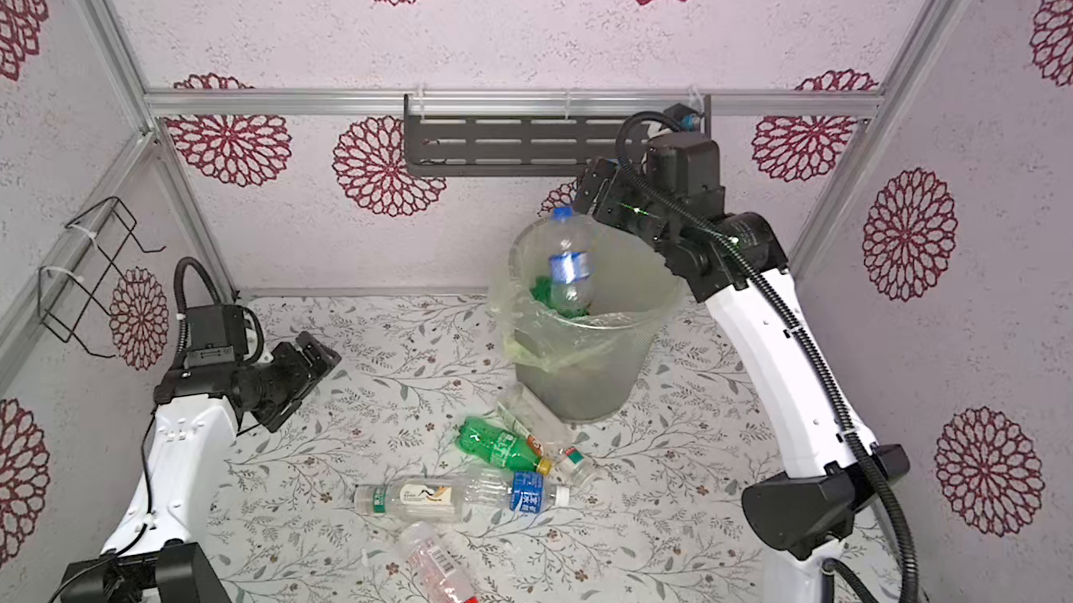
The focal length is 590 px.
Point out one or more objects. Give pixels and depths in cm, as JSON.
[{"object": "clear bottle red cap", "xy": [449, 583], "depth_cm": 80.8}]
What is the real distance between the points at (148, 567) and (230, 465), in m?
0.56
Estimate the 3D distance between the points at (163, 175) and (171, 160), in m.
0.03
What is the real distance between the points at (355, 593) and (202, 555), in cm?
45.1
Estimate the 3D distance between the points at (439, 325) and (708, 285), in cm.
70.6
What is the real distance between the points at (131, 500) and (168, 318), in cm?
67.3
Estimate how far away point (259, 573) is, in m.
0.87
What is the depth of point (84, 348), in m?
0.76
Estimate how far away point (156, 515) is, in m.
0.46
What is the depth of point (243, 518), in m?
0.92
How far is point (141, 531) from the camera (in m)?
0.44
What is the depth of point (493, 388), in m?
1.08
